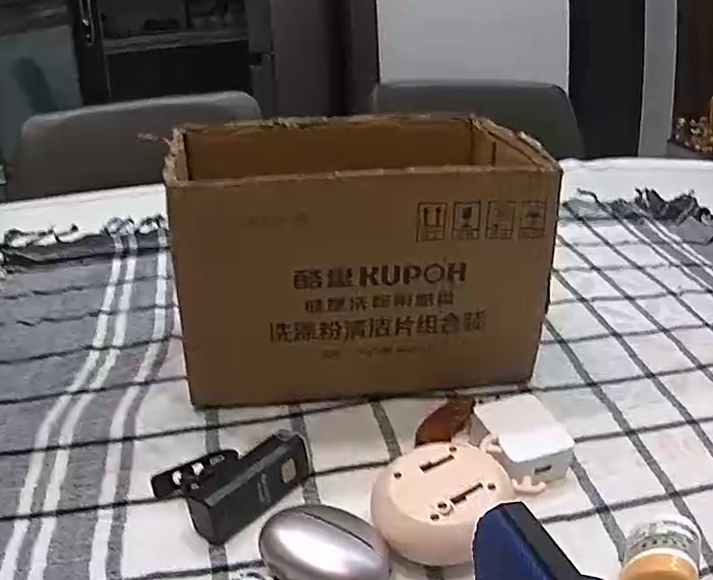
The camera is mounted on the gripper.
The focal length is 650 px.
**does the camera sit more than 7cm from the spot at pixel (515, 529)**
yes

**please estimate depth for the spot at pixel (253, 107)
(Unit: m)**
Approximately 0.88m.

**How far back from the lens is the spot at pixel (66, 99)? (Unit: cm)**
It's 161cm away.

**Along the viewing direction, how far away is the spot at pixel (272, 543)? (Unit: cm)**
I'd estimate 27cm.

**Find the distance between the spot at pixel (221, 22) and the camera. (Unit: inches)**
Close to 73in.

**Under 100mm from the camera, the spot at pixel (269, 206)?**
no

